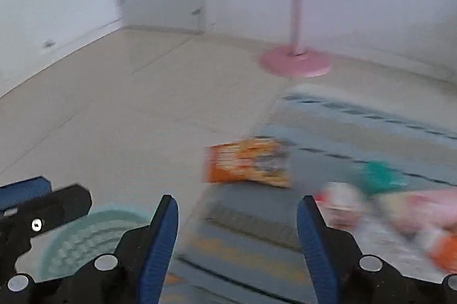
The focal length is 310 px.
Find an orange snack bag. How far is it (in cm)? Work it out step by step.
Position in the image: (248, 161)
Endpoints: (208, 158), (286, 163)
Size in the image = √((286 - 208)² + (163 - 158)²) = 78 px
Real size ≈ 10.7 cm
Depth = focal length · real size / size in the image = 310 · 10.7 / 78 = 42.5 cm
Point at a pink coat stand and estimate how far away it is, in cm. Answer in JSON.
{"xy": [295, 11], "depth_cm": 143.3}
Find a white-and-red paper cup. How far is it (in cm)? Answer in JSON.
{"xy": [338, 201], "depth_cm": 32.3}
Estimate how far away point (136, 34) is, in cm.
212.7
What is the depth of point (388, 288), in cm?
6.6
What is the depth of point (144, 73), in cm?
157.0
